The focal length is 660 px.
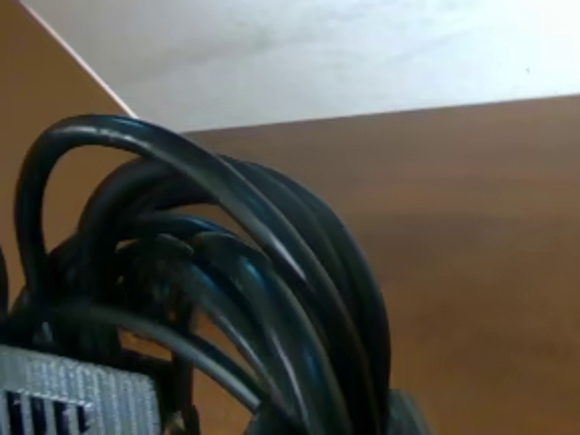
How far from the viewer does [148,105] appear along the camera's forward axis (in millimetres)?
1050

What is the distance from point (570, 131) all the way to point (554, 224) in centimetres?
10.7

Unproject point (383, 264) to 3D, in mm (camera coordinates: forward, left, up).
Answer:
(581, -84, -42)

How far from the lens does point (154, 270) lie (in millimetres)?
133

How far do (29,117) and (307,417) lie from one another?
1.011m

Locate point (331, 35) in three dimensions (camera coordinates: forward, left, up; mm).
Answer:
(697, -45, 196)

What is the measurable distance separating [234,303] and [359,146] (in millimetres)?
643

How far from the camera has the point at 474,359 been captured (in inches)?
18.20

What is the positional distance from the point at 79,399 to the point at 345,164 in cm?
59.5

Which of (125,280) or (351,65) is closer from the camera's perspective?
(125,280)

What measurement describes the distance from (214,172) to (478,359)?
395 millimetres

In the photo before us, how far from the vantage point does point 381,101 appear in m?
0.736

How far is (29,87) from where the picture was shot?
100.7cm

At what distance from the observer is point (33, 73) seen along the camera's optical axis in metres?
1.010

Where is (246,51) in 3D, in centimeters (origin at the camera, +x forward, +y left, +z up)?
(80.0, 5.1, 20.3)

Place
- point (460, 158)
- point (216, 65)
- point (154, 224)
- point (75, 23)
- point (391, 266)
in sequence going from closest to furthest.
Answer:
point (154, 224), point (391, 266), point (460, 158), point (216, 65), point (75, 23)

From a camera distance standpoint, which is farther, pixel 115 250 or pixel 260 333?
pixel 115 250

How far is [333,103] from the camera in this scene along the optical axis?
2.587 ft

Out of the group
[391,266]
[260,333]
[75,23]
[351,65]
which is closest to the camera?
[260,333]

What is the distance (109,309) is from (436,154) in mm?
538

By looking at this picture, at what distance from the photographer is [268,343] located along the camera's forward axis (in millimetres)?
98

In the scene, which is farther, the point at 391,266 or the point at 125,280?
the point at 391,266

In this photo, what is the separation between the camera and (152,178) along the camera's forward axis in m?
0.118
